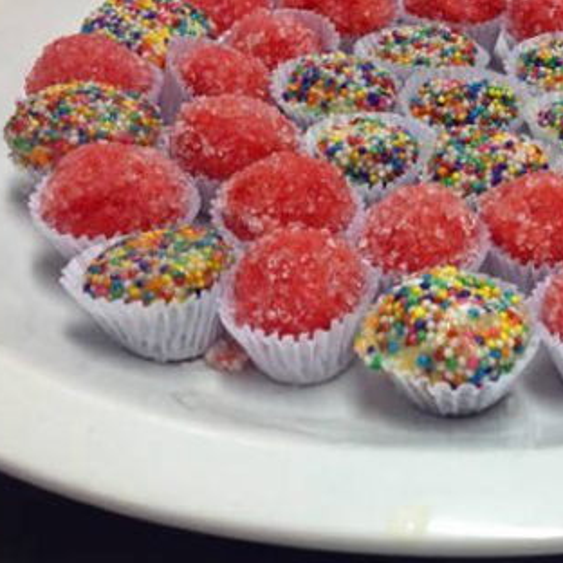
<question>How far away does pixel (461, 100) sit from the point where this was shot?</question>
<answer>around 48.2 cm</answer>
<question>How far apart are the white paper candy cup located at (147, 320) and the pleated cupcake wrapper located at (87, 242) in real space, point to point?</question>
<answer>around 3.5 cm</answer>
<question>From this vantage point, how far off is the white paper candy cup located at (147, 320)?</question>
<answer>around 40.0 cm</answer>
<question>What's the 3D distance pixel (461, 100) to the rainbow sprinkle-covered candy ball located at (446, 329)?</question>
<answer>around 11.0 cm</answer>
